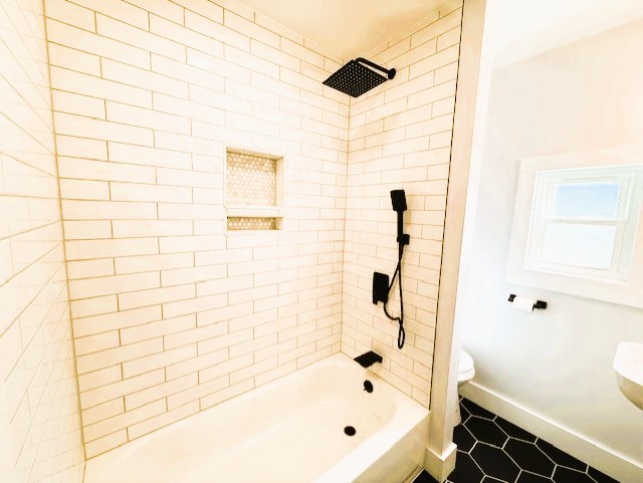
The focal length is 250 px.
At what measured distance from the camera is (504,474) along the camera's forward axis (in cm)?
157

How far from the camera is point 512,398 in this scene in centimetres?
197

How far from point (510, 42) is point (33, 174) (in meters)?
2.54

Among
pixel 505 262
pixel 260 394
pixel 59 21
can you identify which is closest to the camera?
pixel 59 21

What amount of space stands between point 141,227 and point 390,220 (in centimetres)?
141

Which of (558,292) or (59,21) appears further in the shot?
(558,292)

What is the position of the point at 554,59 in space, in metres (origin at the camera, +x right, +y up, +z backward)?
(1.57, 1.23, -1.71)

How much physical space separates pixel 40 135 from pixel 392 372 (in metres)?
2.07

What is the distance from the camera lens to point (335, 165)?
1.90 m

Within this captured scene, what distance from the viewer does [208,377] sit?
1.49 m

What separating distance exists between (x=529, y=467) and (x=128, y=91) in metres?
3.07

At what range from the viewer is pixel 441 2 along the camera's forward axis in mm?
1334

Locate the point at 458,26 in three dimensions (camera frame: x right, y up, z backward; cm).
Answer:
(71, 112, -131)

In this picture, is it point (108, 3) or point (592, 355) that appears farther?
point (592, 355)

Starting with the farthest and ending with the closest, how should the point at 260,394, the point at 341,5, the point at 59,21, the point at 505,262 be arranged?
the point at 505,262 > the point at 260,394 > the point at 341,5 > the point at 59,21

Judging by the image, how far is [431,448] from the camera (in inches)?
61.6

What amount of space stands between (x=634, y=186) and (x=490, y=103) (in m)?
1.06

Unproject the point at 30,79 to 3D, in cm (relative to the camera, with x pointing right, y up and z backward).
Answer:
(-78, 43, -68)

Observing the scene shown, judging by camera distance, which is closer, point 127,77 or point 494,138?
point 127,77

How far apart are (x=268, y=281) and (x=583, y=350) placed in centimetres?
209

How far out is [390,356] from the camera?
5.78 ft

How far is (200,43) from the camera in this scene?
127 centimetres

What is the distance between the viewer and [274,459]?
5.06 ft
